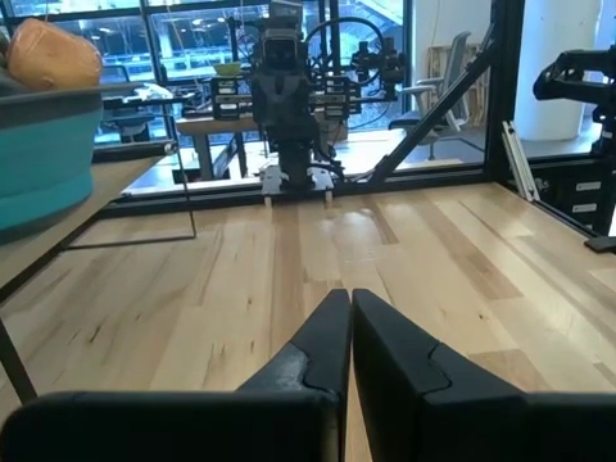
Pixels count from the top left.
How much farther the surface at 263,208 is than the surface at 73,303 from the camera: 0.254 m.
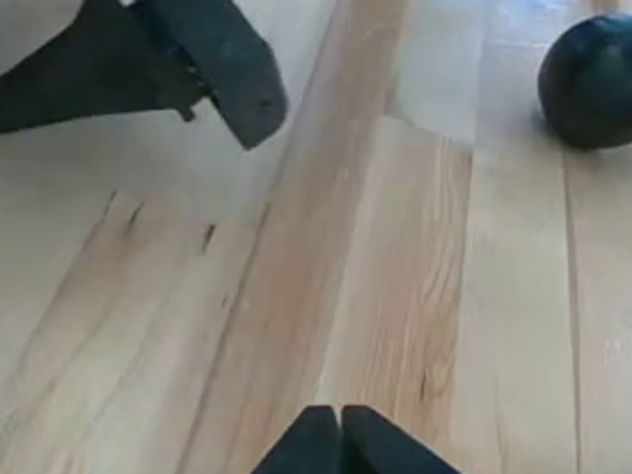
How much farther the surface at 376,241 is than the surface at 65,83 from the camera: 0.040 m.
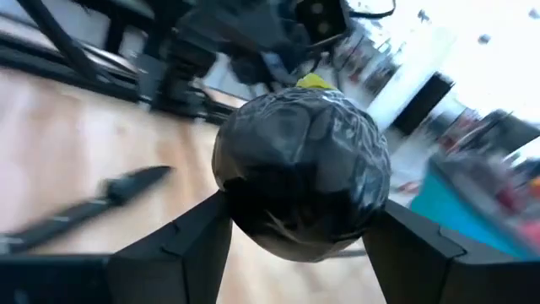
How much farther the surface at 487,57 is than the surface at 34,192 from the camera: 3.963 m.
